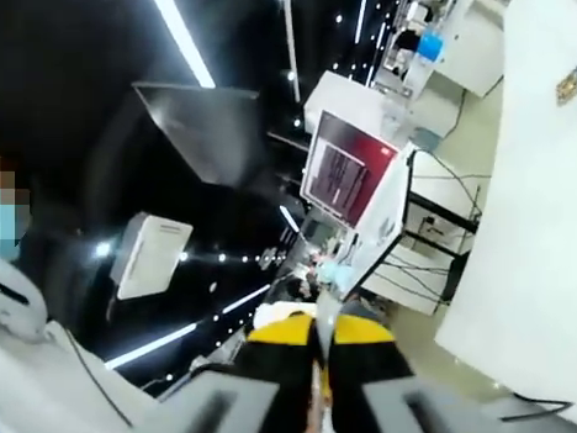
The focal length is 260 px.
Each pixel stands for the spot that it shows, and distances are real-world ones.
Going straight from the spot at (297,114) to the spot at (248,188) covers 4.2 meters.
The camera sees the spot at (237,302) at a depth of 6.1 meters.
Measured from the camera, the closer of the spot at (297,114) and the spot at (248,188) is the spot at (248,188).
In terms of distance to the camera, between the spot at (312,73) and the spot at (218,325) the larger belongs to the spot at (218,325).
